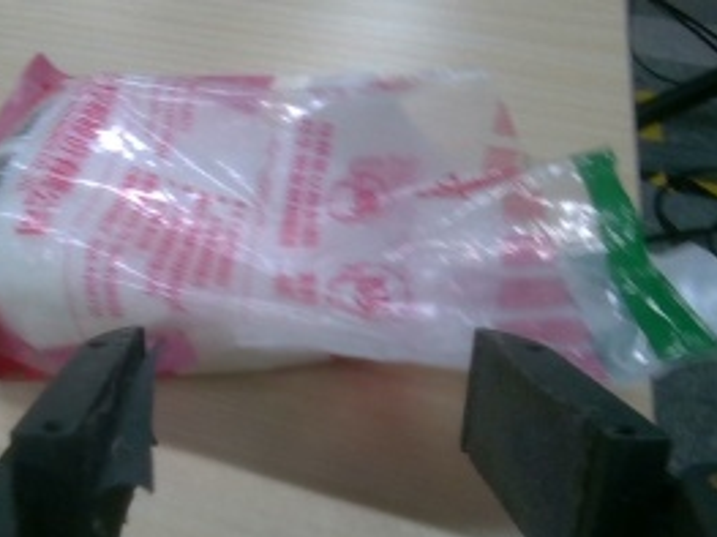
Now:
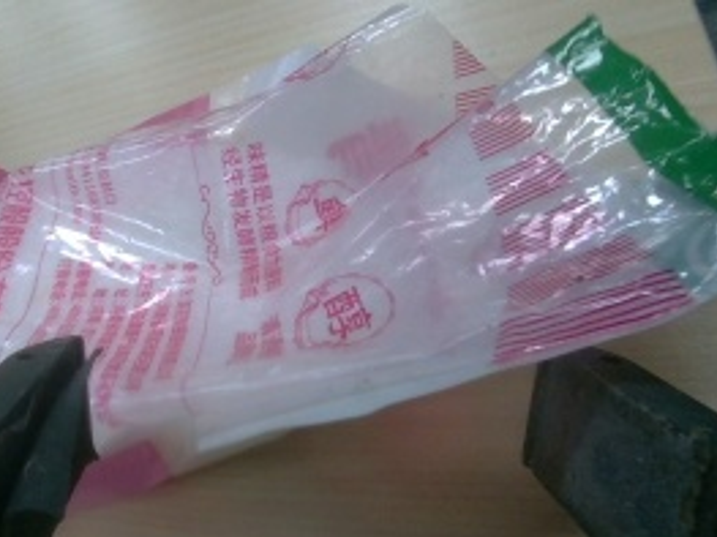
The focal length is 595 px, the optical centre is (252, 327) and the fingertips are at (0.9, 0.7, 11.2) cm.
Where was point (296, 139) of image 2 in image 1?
[357, 132]
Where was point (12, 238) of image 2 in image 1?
[90, 131]
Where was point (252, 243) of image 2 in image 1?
[296, 202]
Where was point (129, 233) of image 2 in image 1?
[194, 159]
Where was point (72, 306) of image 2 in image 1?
[137, 205]
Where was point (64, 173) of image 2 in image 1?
[149, 91]
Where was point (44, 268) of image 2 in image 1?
[116, 166]
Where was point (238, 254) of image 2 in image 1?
[283, 207]
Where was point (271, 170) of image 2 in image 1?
[331, 150]
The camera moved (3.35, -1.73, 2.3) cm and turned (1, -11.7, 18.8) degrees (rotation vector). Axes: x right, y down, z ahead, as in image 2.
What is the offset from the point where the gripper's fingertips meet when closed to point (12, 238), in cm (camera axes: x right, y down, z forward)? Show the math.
Same point in image 1: (90, 131)
Lens distortion: small
With the camera's turn undone = (90, 131) rotated by (-1, 11.7, -18.8) degrees = (164, 191)
Parallax in x = 164 - 12 = 152 px
Pixels from centre = 164 - 252 = -88 px
Depth = (focal length · move right - pixels from centre · move ahead) / parallax = (595 · 3.35 - (-88) · 2.3) / 152 = (1993.25 - (-202.4)) / 152 = 2195.65 / 152 = 14.4 cm
Right of the camera = (x - centre x) · depth / focal length = (12 - 252) · 14.4 / 595 = -5.8 cm
Down from the camera = (y - centre y) · depth / focal length = (238 - 327) · 14.4 / 595 = -2.2 cm
From the fingertips = (right, down, depth) - fingertips = (-5.8, -2.2, 14.4) - (0.9, 0.7, 11.2) = (-6.7, -2.9, 3.2) cm
Between the fingers? no
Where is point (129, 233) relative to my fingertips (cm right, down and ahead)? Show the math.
Same point in image 1: (194, 159)
Lens distortion: small
With the camera's turn undone = (194, 159) rotated by (-1, 11.7, -18.8) degrees = (265, 179)
Parallax in x = 265 - 129 = 136 px
Pixels from centre = 265 - 252 = 13 px
Depth = (focal length · move right - pixels from centre · move ahead) / parallax = (595 · 3.35 - 13 · 2.3) / 136 = (1993.25 - 29.9) / 136 = 1963.35 / 136 = 14.4 cm
Right of the camera = (x - centre x) · depth / focal length = (129 - 252) · 14.4 / 595 = -3.0 cm
Down from the camera = (y - centre y) · depth / focal length = (233 - 327) · 14.4 / 595 = -2.3 cm
From the fingertips = (right, down, depth) - fingertips = (-3.0, -2.3, 14.4) - (0.9, 0.7, 11.2) = (-3.9, -3.0, 3.2) cm
Between the fingers? no
